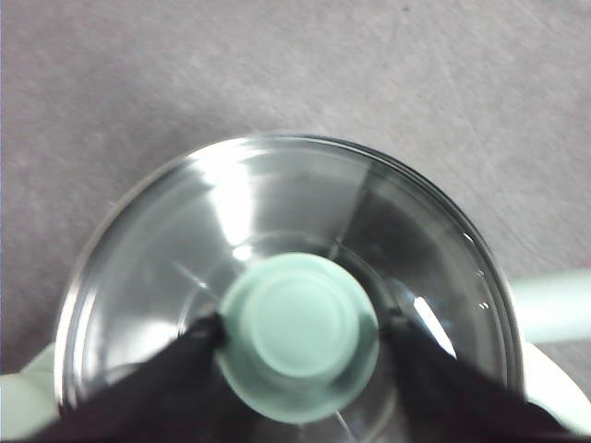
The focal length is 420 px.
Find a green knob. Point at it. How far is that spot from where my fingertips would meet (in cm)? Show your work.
Where the fingertips would meet: at (305, 322), depth ≈ 12.3 cm
Green knob: at (301, 338), depth ≈ 11.4 cm
Ahead = object depth - fingertip depth = 11.4 - 12.3 = -0.9 cm
Right of the fingertips ≈ -0.1 cm
Down from the fingertips ≈ 0.2 cm
Straight-line distance = √(ahead² + right² + down²) = √((-0.9)² + (-0.1)² + 0.2²) = 0.9 cm
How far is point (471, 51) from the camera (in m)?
0.366
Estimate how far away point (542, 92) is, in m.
0.354
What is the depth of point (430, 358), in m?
0.089
